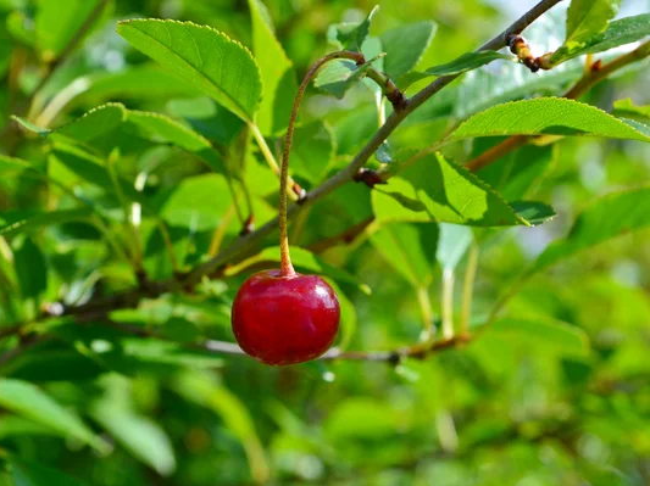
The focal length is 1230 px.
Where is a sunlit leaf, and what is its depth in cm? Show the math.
Location: (200, 60)
Endpoints: (123, 21), (260, 95)
Size in pixels = √((260 − 123)² + (95 − 21)²) = 156 px
Physical size ≈ 2.9 cm
Distance = focal length × physical size / size in pixels = 1230 × 2.9 / 156 = 22.9 cm
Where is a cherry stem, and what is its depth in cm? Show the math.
Location: (287, 151)
Endpoints: (282, 275), (323, 56)
Size in pixels = √((323 − 282)² + (275 − 56)²) = 223 px
Physical size ≈ 4.2 cm
Distance = focal length × physical size / size in pixels = 1230 × 4.2 / 223 = 23.2 cm
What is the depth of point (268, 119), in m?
0.260
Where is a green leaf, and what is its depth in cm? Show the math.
Location: (443, 197)
Endpoints: (373, 191), (542, 206)
Size in pixels = √((542 − 373)² + (206 − 191)²) = 170 px
Physical size ≈ 3.2 cm
Distance = focal length × physical size / size in pixels = 1230 × 3.2 / 170 = 23.2 cm
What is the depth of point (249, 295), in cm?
22.6
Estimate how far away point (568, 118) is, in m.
0.214
